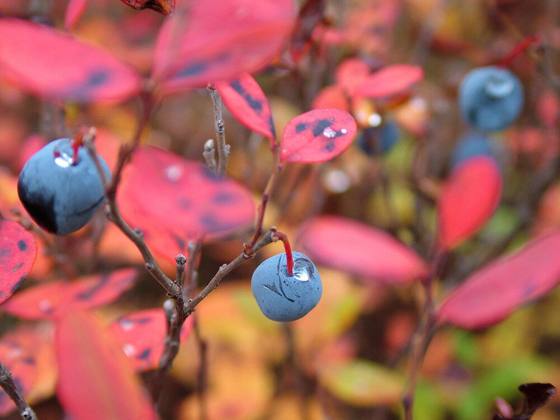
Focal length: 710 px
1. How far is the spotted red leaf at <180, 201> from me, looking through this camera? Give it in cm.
approximately 6.0cm
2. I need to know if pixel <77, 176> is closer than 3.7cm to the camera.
no
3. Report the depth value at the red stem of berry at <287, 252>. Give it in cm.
approximately 8.0cm
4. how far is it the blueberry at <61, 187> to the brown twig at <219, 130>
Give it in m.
approximately 0.018m
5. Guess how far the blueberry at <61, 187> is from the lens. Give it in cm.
approximately 7.5cm
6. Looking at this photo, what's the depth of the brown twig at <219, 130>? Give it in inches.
approximately 3.1in
